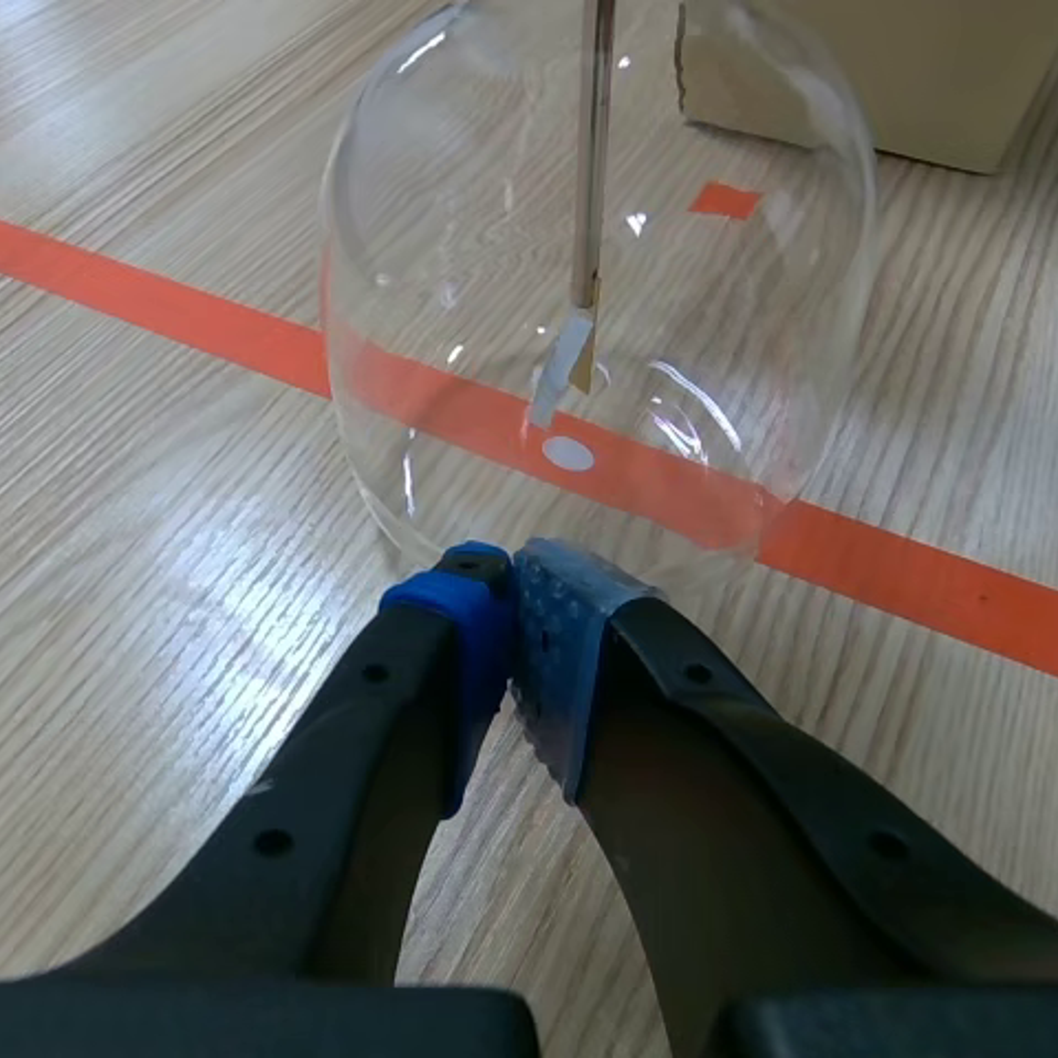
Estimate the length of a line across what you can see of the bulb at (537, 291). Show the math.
True span ≈ 14.2 cm
Edge pixels: (324, 286), (864, 300)
Span in the image = √((864 - 324)² + (300 - 286)²) = 540 px
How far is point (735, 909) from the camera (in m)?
0.093
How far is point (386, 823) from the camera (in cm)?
9.5
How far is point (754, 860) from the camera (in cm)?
8.9
